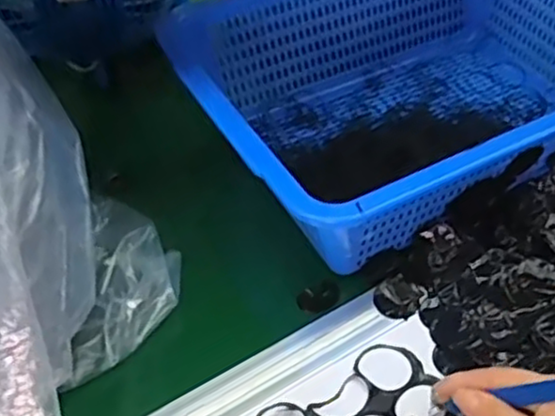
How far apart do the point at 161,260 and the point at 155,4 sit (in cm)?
27.9

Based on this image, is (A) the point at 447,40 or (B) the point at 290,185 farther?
(A) the point at 447,40

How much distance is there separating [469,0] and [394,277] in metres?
0.361

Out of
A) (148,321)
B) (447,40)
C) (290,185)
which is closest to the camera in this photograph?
(290,185)

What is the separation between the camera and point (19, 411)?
423 millimetres

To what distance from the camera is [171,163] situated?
0.821 m

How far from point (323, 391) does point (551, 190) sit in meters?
0.275

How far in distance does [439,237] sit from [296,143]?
185 millimetres

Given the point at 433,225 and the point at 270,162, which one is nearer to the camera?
the point at 270,162

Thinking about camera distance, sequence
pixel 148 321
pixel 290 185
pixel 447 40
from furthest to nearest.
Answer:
pixel 447 40 > pixel 148 321 > pixel 290 185

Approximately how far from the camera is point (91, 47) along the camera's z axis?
2.343 ft

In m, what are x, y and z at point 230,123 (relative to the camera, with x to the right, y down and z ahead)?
(-0.031, -0.060, 0.529)

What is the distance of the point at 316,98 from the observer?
28.40 inches

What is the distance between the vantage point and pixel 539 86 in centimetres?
70.2

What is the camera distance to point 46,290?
1.455ft

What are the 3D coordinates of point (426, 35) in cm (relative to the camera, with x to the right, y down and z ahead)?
(16.4, -18.4, 76.6)

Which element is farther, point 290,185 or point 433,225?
point 433,225

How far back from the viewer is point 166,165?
0.821 meters

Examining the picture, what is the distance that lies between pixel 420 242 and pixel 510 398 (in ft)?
0.608

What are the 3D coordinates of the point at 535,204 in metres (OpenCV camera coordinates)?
(0.221, -0.003, 0.581)

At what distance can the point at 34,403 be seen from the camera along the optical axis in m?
0.420

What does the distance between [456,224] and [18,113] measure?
0.330 meters

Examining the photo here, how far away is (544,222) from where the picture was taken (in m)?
0.575
